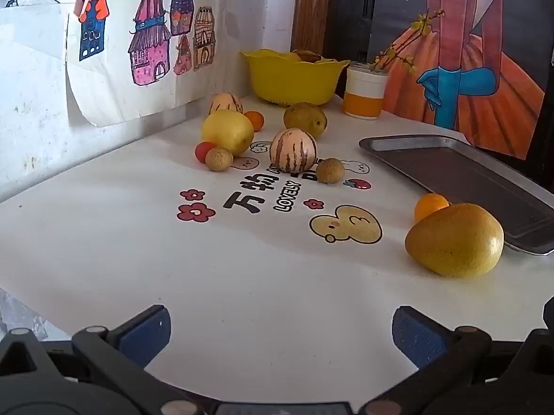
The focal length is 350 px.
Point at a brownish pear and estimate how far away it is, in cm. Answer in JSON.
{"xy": [305, 118], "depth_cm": 45.9}
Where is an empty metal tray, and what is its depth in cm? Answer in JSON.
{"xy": [476, 185], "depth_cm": 39.4}
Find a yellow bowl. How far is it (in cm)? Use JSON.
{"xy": [295, 80], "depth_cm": 59.4}
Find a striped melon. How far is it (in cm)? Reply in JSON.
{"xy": [294, 150], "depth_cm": 35.0}
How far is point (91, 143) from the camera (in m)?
0.32
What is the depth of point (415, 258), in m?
0.24
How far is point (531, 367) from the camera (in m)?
0.07
